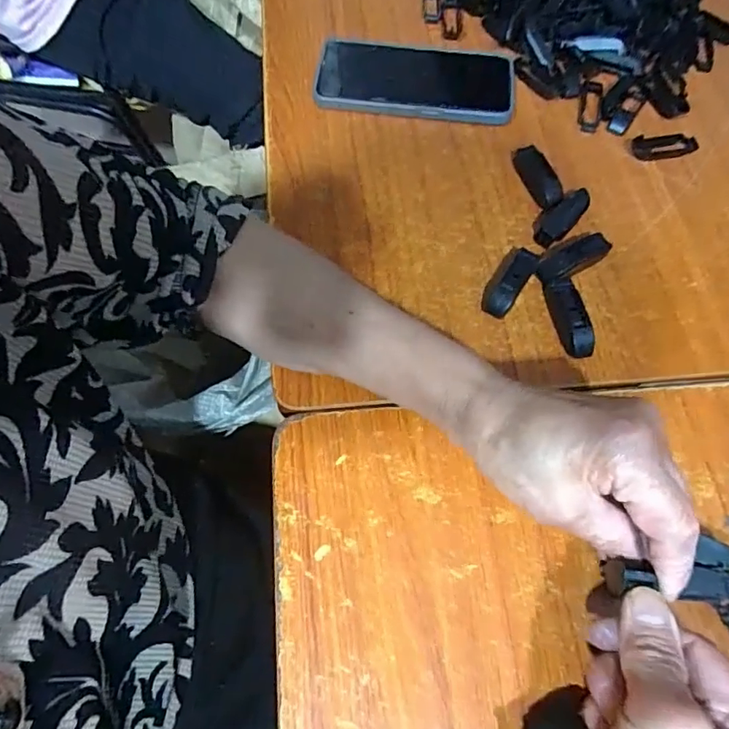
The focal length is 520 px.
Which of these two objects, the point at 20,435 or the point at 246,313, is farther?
the point at 246,313

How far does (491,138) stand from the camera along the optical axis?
0.426m

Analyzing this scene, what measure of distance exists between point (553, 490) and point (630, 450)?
0.039 meters

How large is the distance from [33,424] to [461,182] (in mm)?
327

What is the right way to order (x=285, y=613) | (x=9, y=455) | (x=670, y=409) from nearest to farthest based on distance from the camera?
1. (x=9, y=455)
2. (x=285, y=613)
3. (x=670, y=409)

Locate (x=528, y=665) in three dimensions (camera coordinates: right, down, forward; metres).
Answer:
(0.085, 0.156, 0.271)

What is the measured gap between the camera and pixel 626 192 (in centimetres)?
40.8

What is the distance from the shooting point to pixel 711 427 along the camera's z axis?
1.073 feet

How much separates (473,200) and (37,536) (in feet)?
1.123

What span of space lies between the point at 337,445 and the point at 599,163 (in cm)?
30.9

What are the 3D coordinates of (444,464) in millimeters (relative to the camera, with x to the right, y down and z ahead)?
(47, 59, 309)

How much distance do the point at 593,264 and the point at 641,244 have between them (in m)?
0.046

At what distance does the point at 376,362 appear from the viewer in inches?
11.27

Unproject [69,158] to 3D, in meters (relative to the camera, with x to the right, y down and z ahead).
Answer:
(-0.129, -0.090, 0.228)

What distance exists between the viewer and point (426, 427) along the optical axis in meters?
0.320

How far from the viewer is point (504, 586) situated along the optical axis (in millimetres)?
286

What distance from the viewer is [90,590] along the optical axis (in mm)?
233

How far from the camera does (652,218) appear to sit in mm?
397

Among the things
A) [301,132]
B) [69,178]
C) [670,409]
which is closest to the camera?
[69,178]

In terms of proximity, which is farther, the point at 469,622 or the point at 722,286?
the point at 722,286

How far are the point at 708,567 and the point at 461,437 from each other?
0.153 m

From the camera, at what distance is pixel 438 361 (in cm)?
27.2

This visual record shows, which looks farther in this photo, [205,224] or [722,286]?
[722,286]
